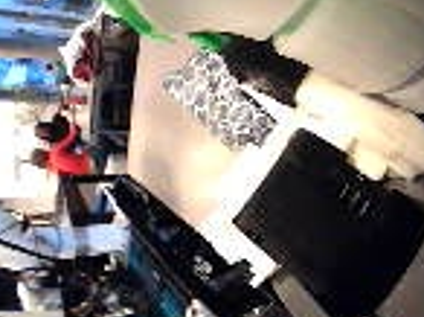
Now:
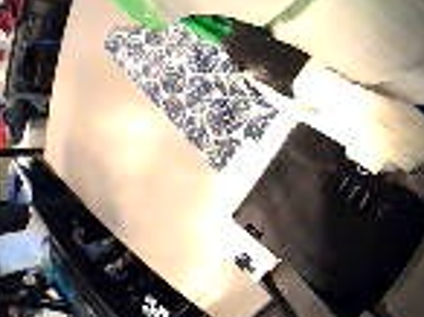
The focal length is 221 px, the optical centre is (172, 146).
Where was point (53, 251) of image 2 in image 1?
[132, 236]
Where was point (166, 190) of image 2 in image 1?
[206, 170]
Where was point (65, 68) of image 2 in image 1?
[137, 107]
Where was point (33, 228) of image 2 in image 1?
[117, 222]
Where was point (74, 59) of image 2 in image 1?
[144, 96]
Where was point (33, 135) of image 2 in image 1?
[115, 164]
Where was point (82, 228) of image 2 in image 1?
[156, 217]
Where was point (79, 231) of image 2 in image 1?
[153, 219]
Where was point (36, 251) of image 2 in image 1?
[119, 237]
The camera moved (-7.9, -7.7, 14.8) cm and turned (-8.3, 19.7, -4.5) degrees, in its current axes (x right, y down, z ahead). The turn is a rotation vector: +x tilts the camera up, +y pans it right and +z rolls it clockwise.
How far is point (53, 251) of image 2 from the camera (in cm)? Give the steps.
Same point in image 1: (132, 236)
Lens distortion: too large to triangulate
Estimated depth ≈ 44.3 cm
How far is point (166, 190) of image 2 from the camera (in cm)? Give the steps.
Same point in image 1: (206, 170)
Lens distortion: small
Without the rotation = (206, 170) rotated by (8.3, -19.7, 4.5) degrees = (128, 137)
Shift in y = 137 − 190 = -53 px
Pixels from centre = 137 − 146 = -9 px
Depth = (focal length × move down − pixels from centre × move ahead) / shift = (221 × (-7.7) − (-9) × 14.8) / (-53) = (-1701.7 − (-133.2)) / (-53) = -1568.5 / (-53) = 29.6 cm
